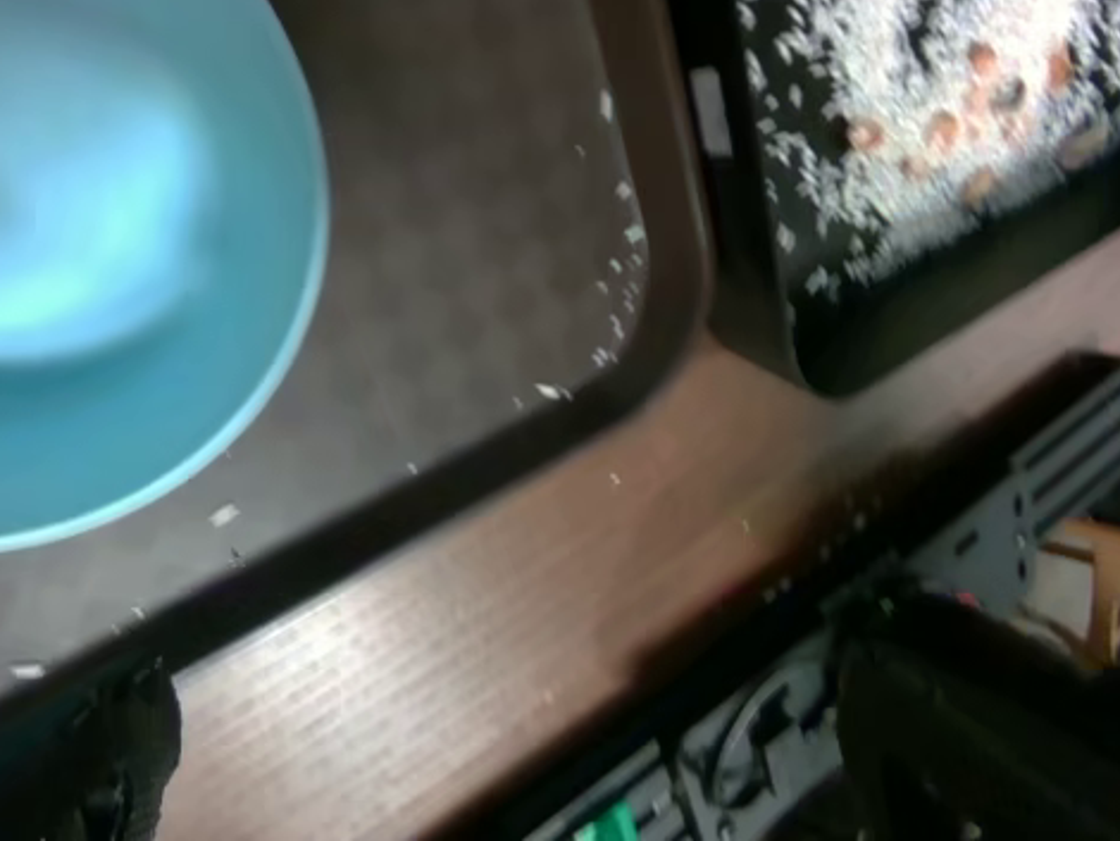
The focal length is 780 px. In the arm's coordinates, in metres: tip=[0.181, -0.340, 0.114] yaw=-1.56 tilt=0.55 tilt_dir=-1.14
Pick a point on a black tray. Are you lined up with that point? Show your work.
Black tray: at (830, 344)
Spot straight below the gripper: (267, 446)
Error right in the picture ≈ 0.191 m
Error up in the picture ≈ 0.016 m
Picture right, in the arm's axes = (cos(yaw), sin(yaw)) = (cos(-1.56), sin(-1.56)) = (0.011, -1.000)
Picture up, in the arm's axes = (-sin(yaw), cos(yaw)) = (1.000, 0.011)
Move = error right * picture right + error up * picture up = 0.191 * (0.011, -1.000) + 0.016 * (1.000, 0.011) = (0.018, -0.191) m
Goal = tip + move = (0.181, -0.340) + (0.018, -0.191) = (0.199, -0.531) m
Distance to move = sqrt(0.018^2 + (-0.191)^2) = 0.192 m
Lined up (within 0.02 m)? 0.192 >= 0.02, so no
